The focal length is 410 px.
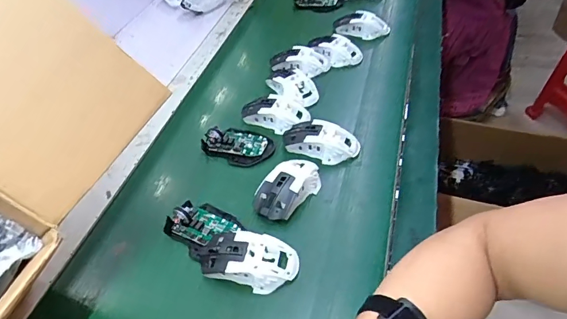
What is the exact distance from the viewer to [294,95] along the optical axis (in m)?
0.690

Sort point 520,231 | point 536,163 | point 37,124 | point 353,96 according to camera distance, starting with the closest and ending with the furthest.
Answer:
point 520,231, point 37,124, point 353,96, point 536,163

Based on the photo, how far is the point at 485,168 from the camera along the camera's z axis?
139.4cm

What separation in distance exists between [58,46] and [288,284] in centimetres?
35.1

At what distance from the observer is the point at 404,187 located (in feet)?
1.820

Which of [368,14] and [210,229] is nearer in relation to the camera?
[210,229]

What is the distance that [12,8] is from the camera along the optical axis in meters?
0.381

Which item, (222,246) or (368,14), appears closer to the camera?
(222,246)

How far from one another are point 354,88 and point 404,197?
0.254 m

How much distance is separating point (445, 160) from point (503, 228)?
110.8cm

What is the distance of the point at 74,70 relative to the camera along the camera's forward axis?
0.418 meters

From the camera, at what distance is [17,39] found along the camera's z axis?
1.293ft

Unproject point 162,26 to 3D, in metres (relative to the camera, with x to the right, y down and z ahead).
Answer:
(-0.297, -0.327, 1.001)

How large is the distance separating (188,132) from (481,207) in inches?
33.30

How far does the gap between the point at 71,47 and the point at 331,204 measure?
35.5cm

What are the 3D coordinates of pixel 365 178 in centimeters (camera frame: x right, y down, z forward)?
(11.7, 2.7, 58.0)

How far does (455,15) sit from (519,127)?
613 millimetres

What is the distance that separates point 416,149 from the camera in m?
0.604

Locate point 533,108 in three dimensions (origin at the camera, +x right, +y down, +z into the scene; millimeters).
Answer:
(968, -199, 1575)

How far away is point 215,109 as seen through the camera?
0.730 m

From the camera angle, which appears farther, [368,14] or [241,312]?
[368,14]

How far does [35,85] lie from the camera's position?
1.360ft

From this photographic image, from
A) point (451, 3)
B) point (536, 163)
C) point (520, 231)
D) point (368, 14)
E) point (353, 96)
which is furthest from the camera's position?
point (536, 163)
